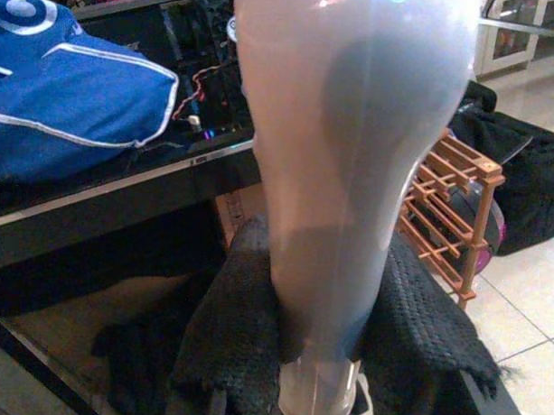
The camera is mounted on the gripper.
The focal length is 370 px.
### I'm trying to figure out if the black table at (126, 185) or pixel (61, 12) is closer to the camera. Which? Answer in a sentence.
Checking the black table at (126, 185) against pixel (61, 12), the one with less depth is the black table at (126, 185).

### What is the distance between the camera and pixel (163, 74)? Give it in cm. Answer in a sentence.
The camera sees pixel (163, 74) at a depth of 50.0 cm.

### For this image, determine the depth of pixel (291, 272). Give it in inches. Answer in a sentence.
In camera coordinates, pixel (291, 272) has a depth of 2.5 in.

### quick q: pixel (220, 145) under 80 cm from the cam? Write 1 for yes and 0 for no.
1

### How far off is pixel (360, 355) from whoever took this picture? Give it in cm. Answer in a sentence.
The distance from the camera to pixel (360, 355) is 7.6 cm.

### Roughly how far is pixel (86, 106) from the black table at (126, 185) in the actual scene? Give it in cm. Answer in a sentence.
Going straight from pixel (86, 106) to the black table at (126, 185) covers 10.2 cm.

